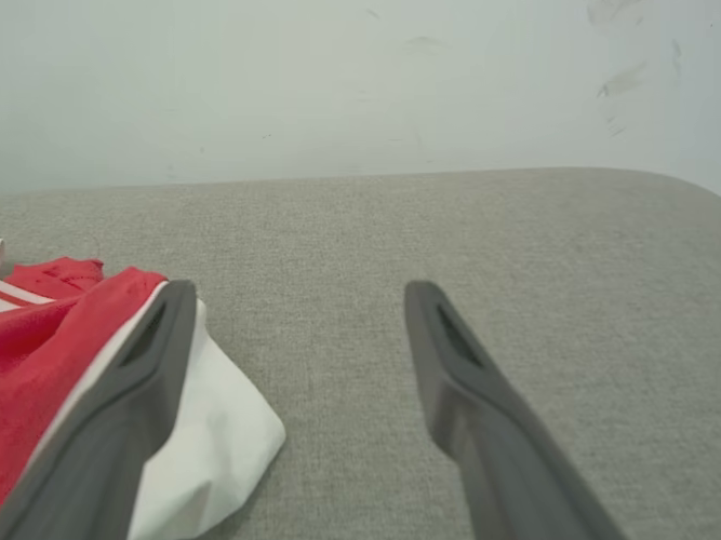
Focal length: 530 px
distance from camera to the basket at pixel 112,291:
Can't see any basket
more distant: the point at 401,445 or the point at 77,246:
The point at 77,246
depth of the white wall at pixel 147,22:
0.474 m
